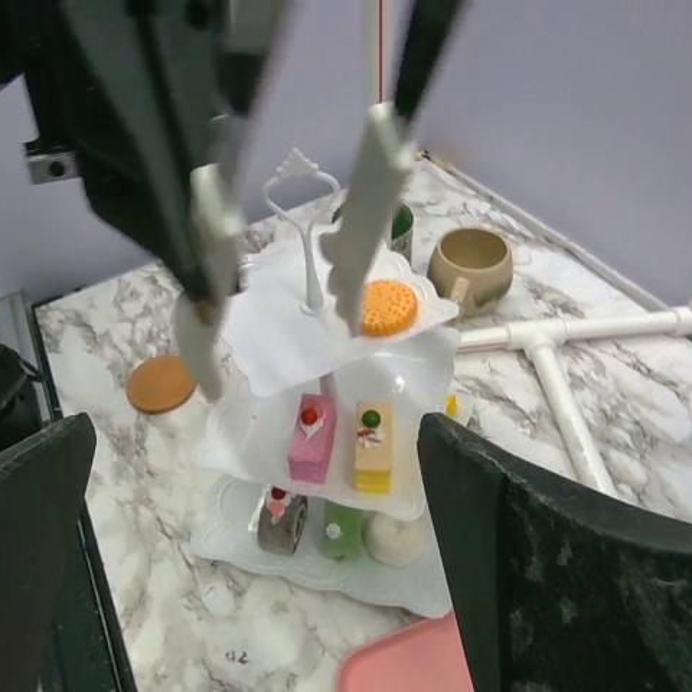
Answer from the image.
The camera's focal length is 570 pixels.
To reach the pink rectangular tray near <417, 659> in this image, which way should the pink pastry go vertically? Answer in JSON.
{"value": "down"}
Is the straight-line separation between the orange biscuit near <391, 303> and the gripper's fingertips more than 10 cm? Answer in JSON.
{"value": true}
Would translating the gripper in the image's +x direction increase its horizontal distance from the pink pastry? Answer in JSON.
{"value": false}
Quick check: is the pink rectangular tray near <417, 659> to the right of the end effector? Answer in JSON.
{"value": true}
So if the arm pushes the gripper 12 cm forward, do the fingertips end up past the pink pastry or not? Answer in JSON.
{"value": false}
